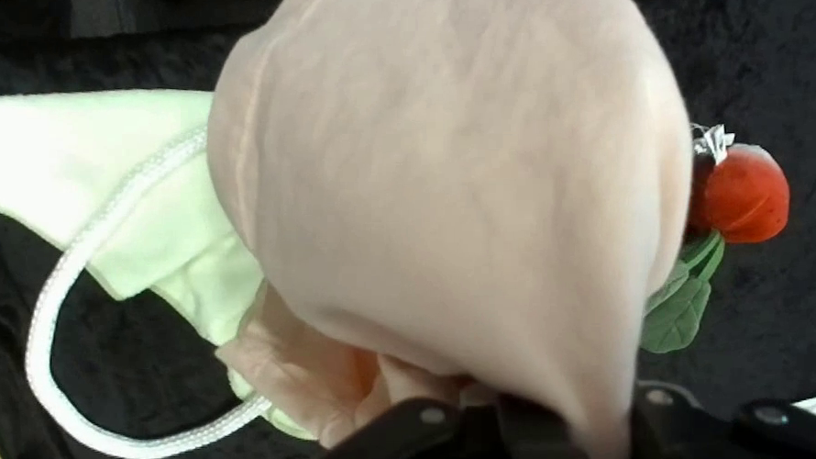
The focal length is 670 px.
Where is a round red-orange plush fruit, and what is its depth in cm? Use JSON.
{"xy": [745, 192], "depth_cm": 50.8}
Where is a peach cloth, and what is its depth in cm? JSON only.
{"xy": [452, 129], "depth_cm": 13.2}
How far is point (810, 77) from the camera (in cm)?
58.0
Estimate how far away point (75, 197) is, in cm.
42.0
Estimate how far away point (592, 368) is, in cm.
13.1
